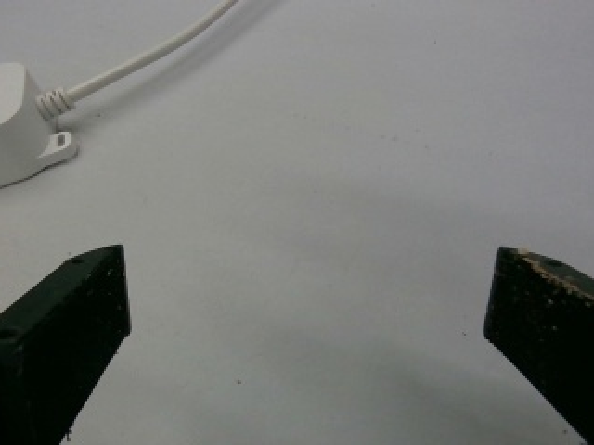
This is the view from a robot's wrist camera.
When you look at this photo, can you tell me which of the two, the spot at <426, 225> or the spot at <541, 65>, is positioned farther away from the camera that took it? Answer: spot at <541, 65>
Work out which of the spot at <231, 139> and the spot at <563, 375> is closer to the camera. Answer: spot at <563, 375>
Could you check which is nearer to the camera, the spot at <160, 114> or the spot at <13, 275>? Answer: spot at <13, 275>
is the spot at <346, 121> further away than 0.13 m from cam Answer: Yes
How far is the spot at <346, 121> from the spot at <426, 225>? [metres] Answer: 0.071
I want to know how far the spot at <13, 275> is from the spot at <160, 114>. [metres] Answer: 0.110
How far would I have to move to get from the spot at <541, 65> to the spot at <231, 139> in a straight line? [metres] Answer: 0.163
